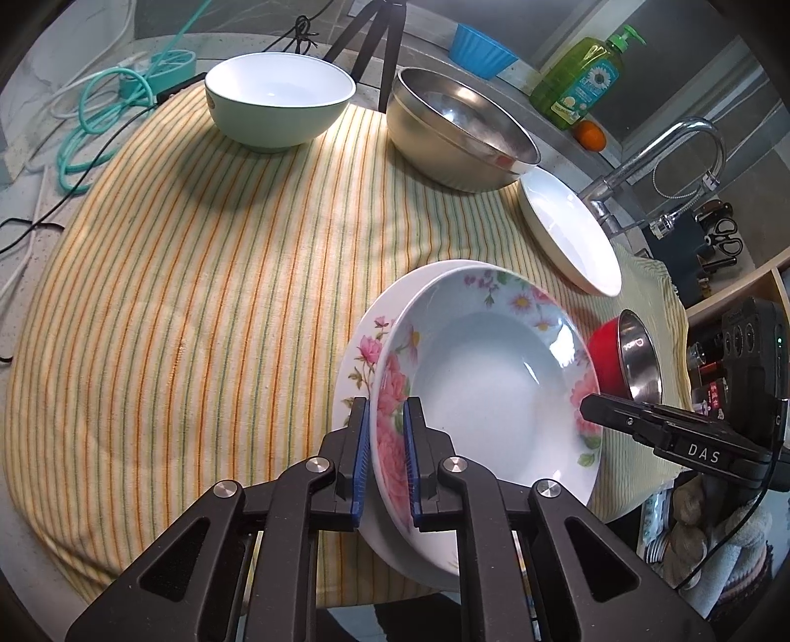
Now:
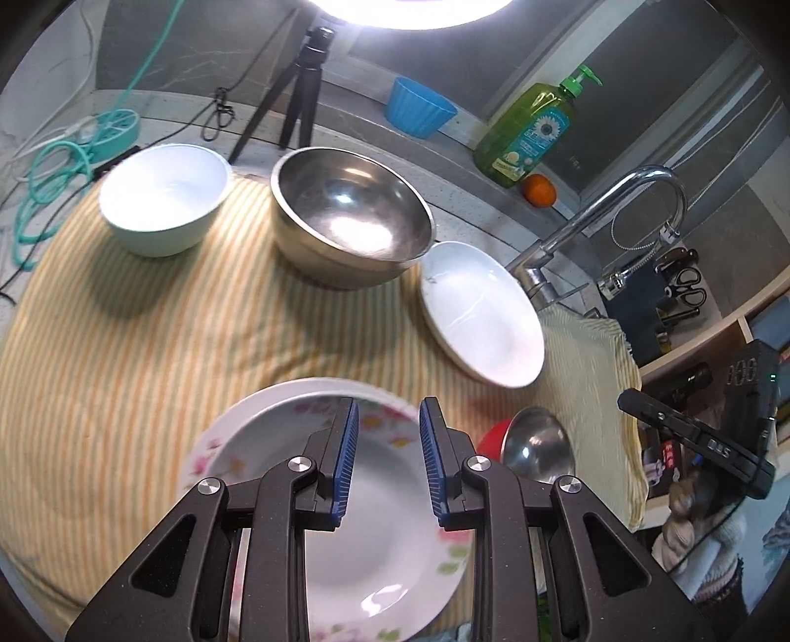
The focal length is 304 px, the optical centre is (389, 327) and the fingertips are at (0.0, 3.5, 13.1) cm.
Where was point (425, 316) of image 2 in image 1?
[530, 224]
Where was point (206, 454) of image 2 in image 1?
[373, 334]
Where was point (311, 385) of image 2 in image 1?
[468, 263]
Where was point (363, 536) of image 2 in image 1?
[513, 427]
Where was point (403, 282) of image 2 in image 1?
[502, 197]
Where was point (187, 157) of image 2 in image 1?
[291, 63]
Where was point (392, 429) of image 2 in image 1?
[537, 311]
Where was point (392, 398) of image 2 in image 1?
[532, 283]
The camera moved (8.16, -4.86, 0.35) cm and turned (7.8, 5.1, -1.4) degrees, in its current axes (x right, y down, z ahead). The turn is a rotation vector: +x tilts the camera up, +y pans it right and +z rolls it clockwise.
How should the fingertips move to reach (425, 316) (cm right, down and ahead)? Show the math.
Same point in image 1: (530, 224)
Lens distortion: too large to triangulate
Depth by eye ≈ 27.0 cm
Right of the camera = (x - centre x) × depth / focal length = (425 - 389) × 27.0 / 304 = 3.2 cm
Down from the camera = (y - centre y) × depth / focal length = (316 - 327) × 27.0 / 304 = -1.0 cm
From the fingertips = (right, down, depth) - fingertips = (3.2, -1.0, 27.0) - (0.0, 3.5, 13.1) = (3.2, -4.5, 13.9) cm
If I closed now, would that point be between the fingertips? no
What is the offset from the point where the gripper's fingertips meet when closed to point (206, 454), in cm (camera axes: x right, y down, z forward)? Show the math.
Same point in image 1: (373, 334)
Lens distortion: too large to triangulate
Depth by eye ≈ 13.6 cm
Right of the camera ≈ -10.2 cm
Down from the camera ≈ 7.0 cm
From the fingertips = (right, down, depth) - fingertips = (-10.2, 7.0, 13.6) - (0.0, 3.5, 13.1) = (-10.2, 3.5, 0.5) cm
If I closed now, would that point be between the fingertips? no
